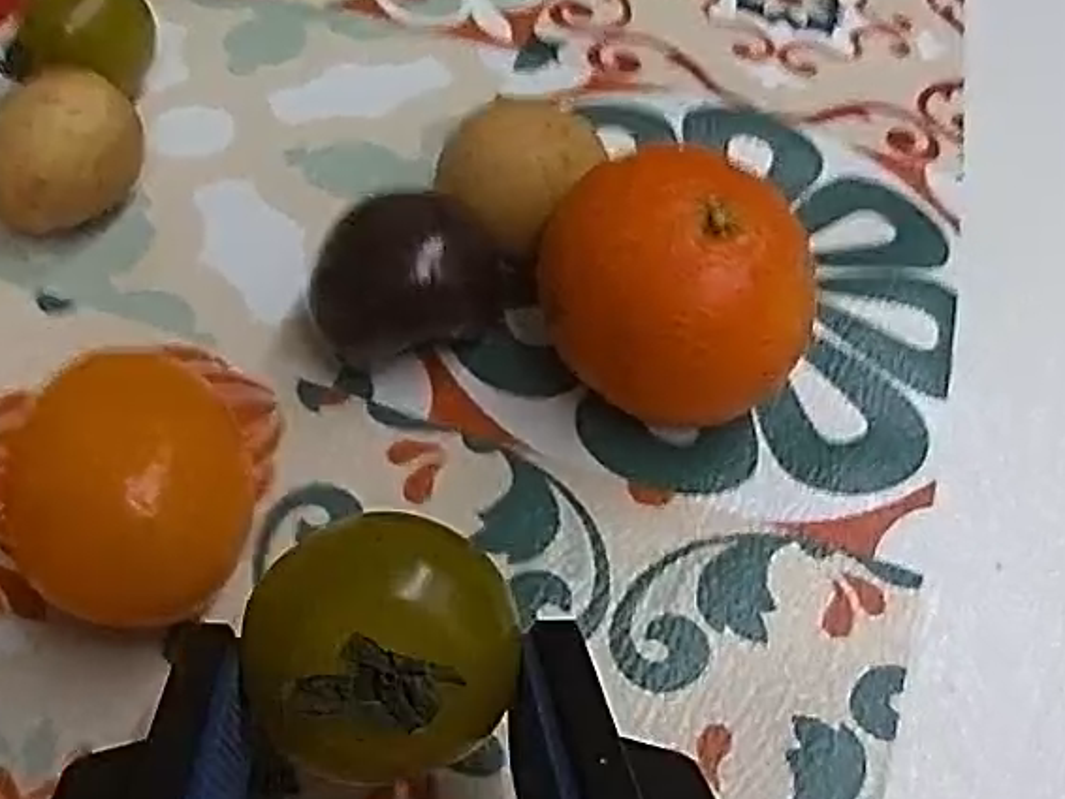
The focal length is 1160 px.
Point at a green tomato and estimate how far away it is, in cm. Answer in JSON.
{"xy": [379, 645], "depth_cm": 10.4}
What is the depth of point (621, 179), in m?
0.158
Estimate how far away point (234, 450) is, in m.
0.141
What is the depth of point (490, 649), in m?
0.107
